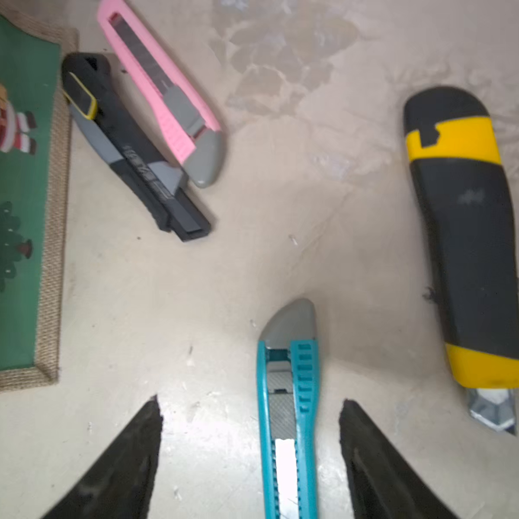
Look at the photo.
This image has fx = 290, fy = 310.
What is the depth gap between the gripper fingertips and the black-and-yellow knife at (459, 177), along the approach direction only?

82 mm

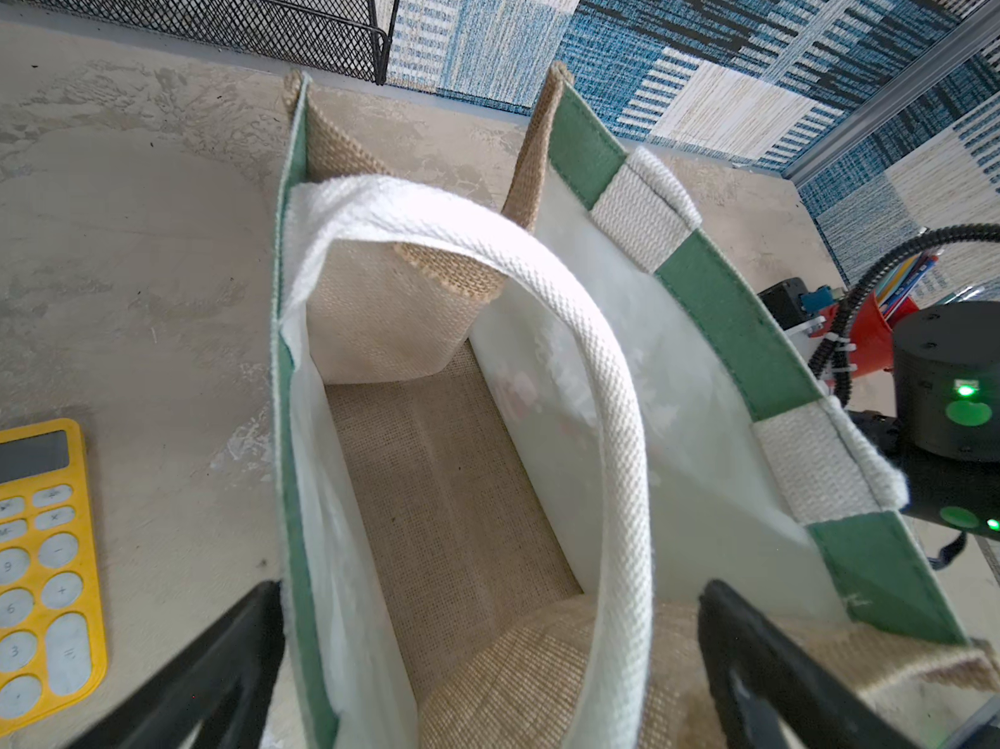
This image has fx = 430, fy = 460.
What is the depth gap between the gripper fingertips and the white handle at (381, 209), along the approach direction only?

49 mm

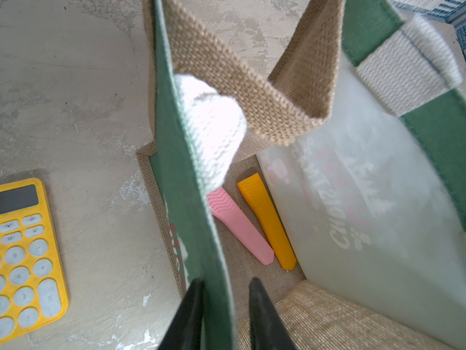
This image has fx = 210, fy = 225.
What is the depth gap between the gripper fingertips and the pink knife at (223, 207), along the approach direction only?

163 mm

